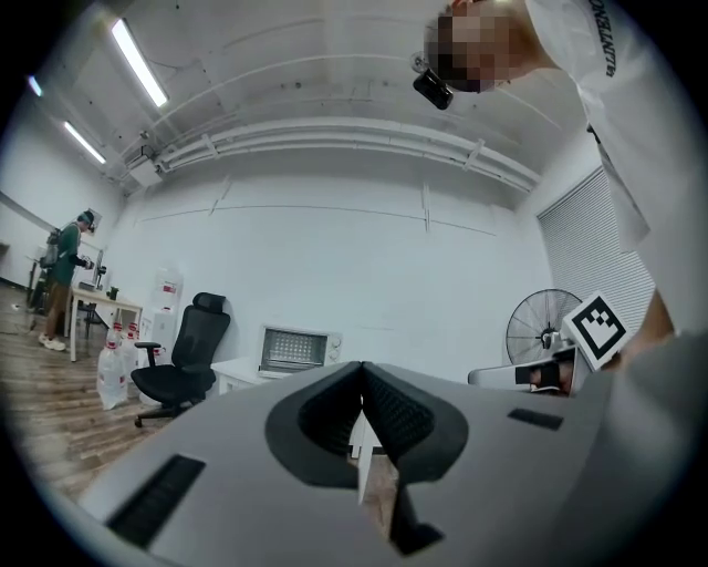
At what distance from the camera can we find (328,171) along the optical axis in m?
1.705

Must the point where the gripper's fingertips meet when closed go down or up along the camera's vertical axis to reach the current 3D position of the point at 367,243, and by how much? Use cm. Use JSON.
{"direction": "up", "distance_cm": 38.5}

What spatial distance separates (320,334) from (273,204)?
4.928 ft

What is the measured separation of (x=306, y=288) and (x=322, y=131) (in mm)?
1508

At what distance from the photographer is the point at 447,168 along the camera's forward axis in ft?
5.781

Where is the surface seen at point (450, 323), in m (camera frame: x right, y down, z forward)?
(0.790, 0.367, 1.271)

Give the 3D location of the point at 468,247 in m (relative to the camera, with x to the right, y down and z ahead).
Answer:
(1.107, -0.326, 1.457)

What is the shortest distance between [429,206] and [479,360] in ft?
5.113

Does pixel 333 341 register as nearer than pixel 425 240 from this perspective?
Yes

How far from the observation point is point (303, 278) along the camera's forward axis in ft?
4.481

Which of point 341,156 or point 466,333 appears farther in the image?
point 341,156

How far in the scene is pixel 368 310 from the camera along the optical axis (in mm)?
1300

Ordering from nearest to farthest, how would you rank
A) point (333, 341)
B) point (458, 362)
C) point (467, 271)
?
point (333, 341) < point (458, 362) < point (467, 271)

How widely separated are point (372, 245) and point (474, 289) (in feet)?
3.366

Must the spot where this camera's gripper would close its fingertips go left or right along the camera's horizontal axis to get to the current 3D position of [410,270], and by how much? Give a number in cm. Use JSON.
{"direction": "right", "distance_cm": 45.7}

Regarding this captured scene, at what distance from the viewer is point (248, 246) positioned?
4.750ft

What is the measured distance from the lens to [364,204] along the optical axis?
157.1 cm

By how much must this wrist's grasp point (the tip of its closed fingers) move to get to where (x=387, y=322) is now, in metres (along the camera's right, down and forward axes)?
(0.235, 0.281, 1.166)

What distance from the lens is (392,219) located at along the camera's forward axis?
1523 mm

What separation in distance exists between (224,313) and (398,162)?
97.44 inches

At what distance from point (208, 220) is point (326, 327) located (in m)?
1.902

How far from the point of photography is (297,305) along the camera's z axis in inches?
51.47

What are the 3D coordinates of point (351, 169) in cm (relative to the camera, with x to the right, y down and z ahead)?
(-6.5, -127.1, 171.0)

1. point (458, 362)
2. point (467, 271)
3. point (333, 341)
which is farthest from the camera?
point (467, 271)

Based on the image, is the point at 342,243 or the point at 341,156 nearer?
the point at 342,243

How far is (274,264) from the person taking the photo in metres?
1.399

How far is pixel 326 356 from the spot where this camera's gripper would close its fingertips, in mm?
785
